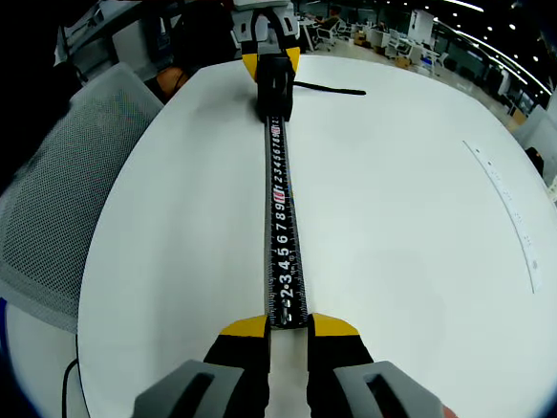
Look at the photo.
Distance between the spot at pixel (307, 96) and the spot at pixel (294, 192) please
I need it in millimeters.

Just about 209 mm.

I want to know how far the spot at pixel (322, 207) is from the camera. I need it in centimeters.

Its depth is about 17.2 cm.

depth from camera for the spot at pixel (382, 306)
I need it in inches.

Depth: 4.8 in.

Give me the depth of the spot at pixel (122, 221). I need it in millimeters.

Its depth is about 174 mm.

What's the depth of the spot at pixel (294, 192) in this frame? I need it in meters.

0.181 m from the camera.

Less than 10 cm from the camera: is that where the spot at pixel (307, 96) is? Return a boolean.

False

